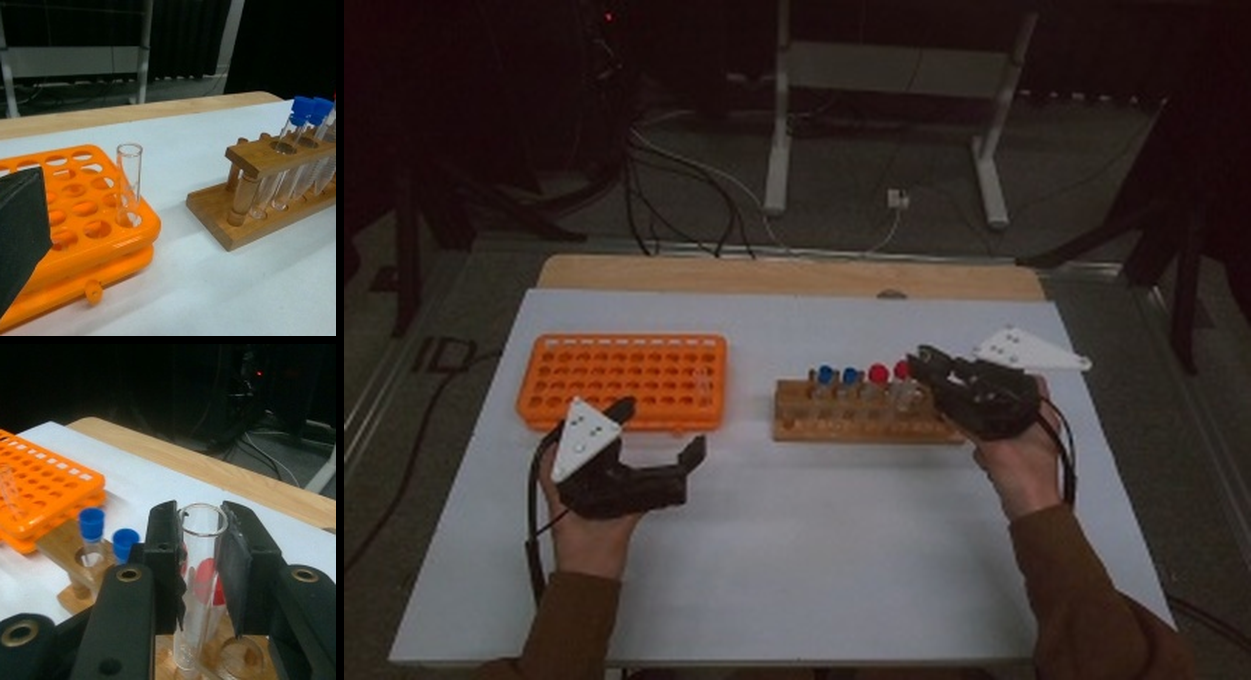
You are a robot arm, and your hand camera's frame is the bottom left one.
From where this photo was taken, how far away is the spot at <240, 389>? approx. 173.5 centimeters
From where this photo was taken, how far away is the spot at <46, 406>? approx. 137.2 centimeters
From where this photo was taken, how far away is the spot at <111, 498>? approx. 40.8 centimeters
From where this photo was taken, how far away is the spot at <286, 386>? approx. 172.4 centimeters
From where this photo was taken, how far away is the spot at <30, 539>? approx. 31.9 centimeters
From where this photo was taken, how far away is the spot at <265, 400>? approx. 198.0 centimeters
